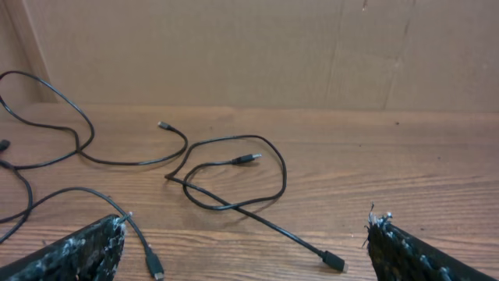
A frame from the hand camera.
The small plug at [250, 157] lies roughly 32 centimetres from the fingertips.
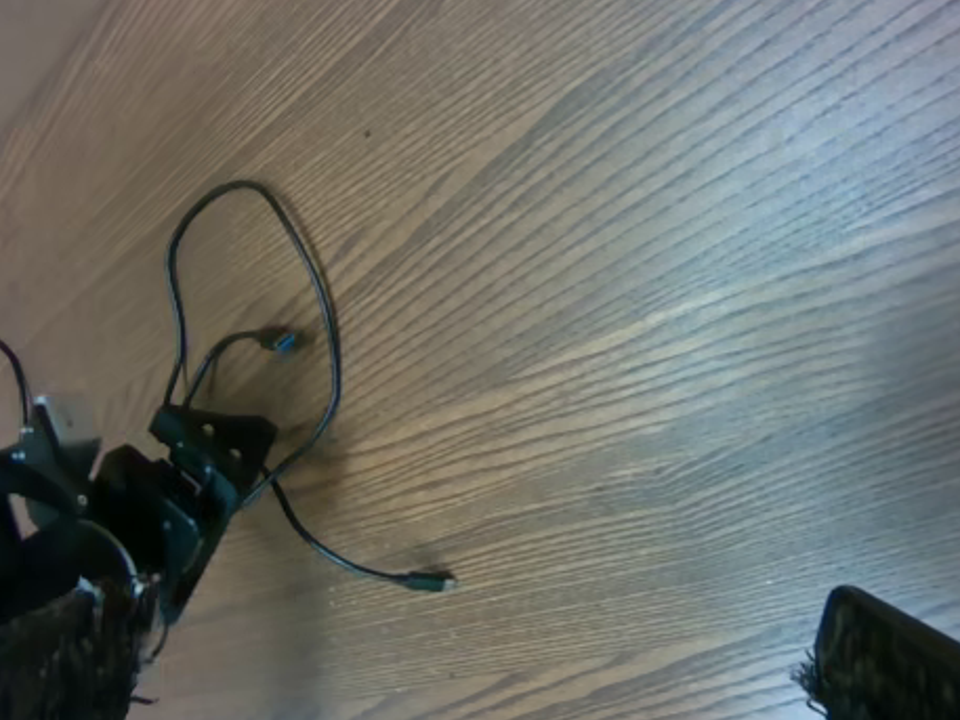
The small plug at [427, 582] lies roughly 35 centimetres from the fingertips.
